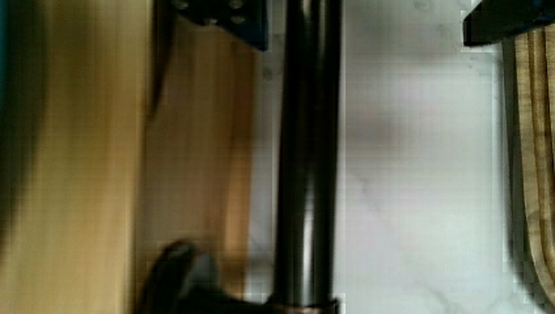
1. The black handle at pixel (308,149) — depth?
137 mm.
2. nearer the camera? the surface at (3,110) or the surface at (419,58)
The surface at (3,110).
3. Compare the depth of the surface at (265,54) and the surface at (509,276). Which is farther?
The surface at (265,54).
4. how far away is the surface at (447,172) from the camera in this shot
215 mm.
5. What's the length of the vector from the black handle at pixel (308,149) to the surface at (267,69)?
111 mm.
